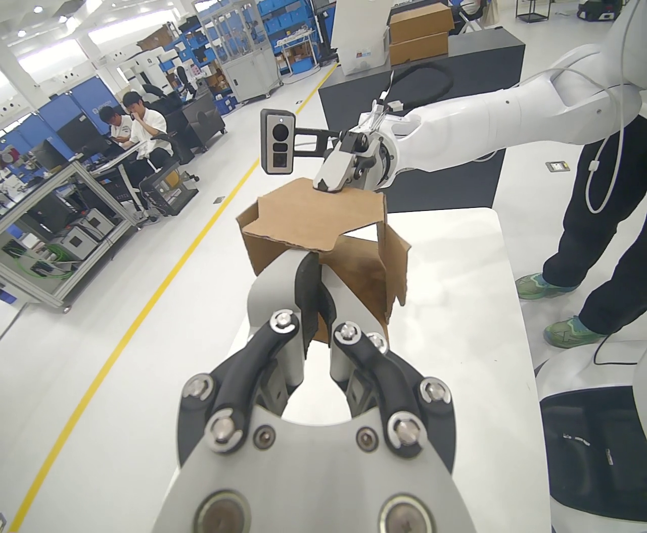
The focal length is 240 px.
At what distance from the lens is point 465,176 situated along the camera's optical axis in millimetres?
1146

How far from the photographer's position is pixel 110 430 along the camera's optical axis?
1.29m

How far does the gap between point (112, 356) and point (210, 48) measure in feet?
21.96

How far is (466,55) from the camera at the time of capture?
0.77 meters

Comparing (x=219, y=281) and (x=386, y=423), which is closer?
(x=386, y=423)

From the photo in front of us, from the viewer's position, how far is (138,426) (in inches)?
49.45

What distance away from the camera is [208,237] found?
2.20m

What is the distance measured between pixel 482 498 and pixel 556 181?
1943 mm

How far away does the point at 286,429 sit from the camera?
6.1 cm

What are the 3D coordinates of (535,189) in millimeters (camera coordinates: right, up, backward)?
(1405, 517, -1462)

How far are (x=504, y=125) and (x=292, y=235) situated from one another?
0.34 metres

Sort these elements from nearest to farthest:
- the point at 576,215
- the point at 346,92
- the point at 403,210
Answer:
the point at 576,215 < the point at 346,92 < the point at 403,210

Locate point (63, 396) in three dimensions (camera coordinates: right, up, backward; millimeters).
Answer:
(-1766, -891, -1535)

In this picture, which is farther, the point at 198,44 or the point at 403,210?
the point at 198,44

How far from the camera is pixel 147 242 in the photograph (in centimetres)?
253.1

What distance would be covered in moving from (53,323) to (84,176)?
1.47 meters

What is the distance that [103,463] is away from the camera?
1177 mm

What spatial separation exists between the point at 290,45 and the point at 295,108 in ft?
9.27

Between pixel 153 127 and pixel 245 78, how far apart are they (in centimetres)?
336.9

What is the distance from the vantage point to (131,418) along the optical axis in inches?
50.99

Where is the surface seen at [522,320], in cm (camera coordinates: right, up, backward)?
(37.3, -9.2, -41.9)

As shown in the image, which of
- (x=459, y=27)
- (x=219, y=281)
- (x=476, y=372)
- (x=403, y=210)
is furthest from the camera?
(x=459, y=27)
